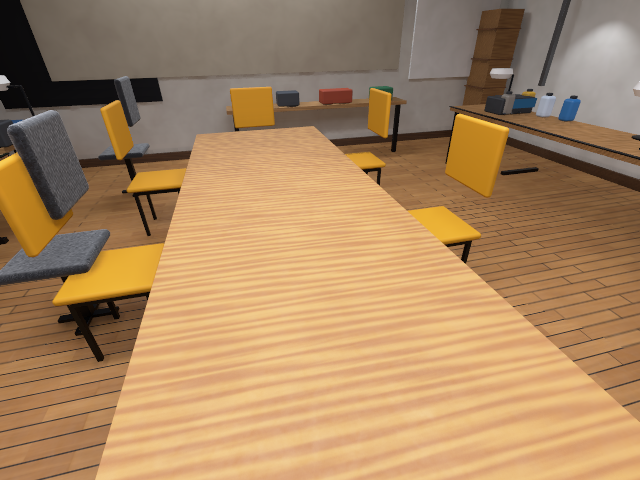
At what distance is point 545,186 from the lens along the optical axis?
393.6 centimetres

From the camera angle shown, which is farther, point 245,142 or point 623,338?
point 245,142

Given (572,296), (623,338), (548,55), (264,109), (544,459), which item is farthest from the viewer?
(548,55)

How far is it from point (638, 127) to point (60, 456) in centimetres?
571.7

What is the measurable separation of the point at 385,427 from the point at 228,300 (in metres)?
0.65

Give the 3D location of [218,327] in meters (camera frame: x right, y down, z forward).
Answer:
(-0.321, 0.276, 1.032)

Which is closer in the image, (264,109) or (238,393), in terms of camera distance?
(238,393)

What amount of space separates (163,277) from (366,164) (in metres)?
2.40

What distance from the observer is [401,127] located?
573.7 centimetres

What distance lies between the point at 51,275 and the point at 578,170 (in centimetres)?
568.0

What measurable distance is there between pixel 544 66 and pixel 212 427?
5.79m

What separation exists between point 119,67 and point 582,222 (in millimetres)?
5667

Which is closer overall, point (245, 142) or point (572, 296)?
point (572, 296)

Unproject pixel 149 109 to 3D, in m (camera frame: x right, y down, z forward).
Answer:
(-2.433, -1.862, 4.661)

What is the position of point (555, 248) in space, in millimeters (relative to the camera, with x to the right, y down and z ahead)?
(1999, 72, 2772)

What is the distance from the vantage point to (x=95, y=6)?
3914 mm

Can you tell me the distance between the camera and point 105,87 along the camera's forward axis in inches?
170.94

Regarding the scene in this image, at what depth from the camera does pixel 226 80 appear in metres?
4.72

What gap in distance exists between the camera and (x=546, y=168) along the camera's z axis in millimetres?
4480

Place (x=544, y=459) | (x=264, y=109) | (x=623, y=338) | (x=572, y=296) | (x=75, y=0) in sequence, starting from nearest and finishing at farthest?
(x=544, y=459) < (x=623, y=338) < (x=572, y=296) < (x=264, y=109) < (x=75, y=0)

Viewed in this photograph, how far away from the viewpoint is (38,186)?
148.6cm

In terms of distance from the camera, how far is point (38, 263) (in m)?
1.74

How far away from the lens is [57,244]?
6.250 feet
